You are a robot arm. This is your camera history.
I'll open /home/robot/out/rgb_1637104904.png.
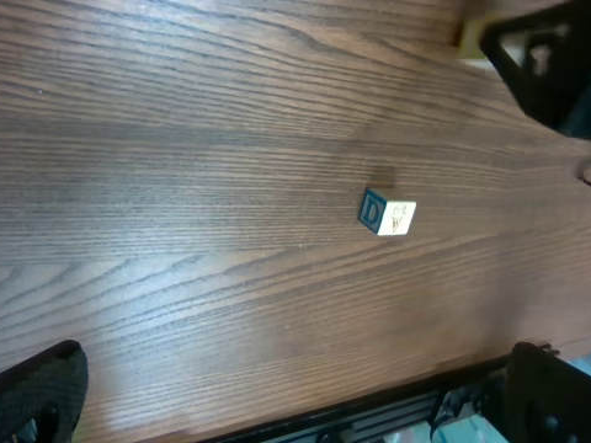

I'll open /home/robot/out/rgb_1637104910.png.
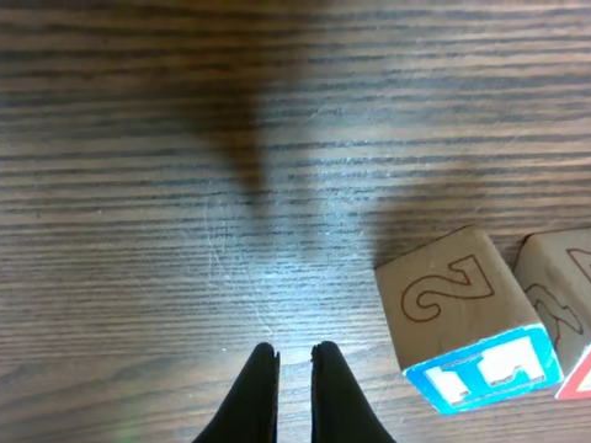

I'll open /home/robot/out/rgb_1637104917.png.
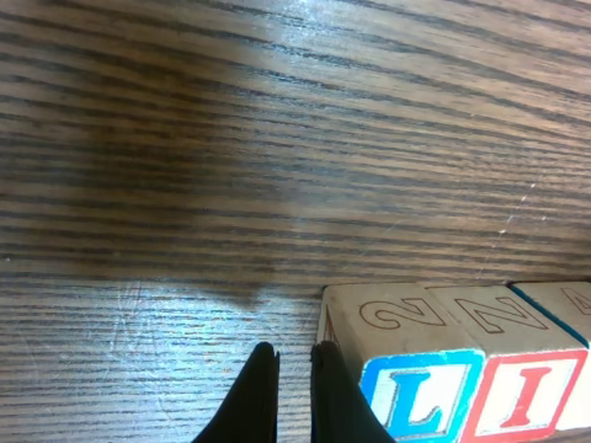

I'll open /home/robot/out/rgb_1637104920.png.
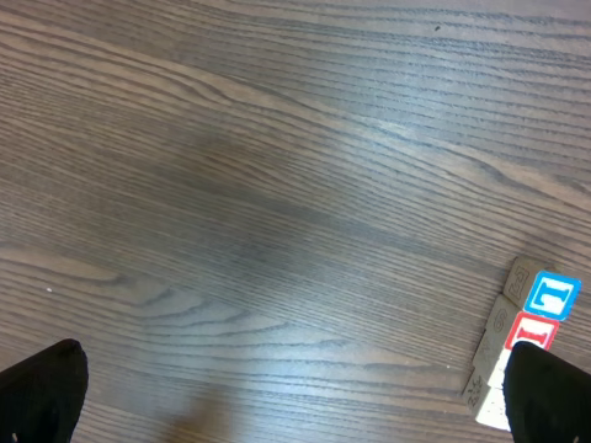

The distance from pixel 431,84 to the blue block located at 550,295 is 16 cm.
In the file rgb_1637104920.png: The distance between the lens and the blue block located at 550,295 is 27 cm.
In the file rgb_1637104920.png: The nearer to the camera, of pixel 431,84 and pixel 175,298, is pixel 431,84.
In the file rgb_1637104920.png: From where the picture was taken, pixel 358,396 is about 32 cm away.
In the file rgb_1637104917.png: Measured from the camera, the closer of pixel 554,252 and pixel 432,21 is pixel 432,21.
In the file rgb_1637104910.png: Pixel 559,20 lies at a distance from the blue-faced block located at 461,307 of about 6 cm.
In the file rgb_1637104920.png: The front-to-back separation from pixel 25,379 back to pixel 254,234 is 22 cm.
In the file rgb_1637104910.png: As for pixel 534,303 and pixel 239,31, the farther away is pixel 534,303.
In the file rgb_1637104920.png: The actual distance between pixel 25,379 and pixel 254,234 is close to 22 cm.
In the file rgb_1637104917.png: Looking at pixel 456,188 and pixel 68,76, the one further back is pixel 456,188.
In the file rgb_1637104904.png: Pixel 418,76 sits 30 cm from the camera.
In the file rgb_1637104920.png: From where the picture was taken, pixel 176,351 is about 32 cm away.
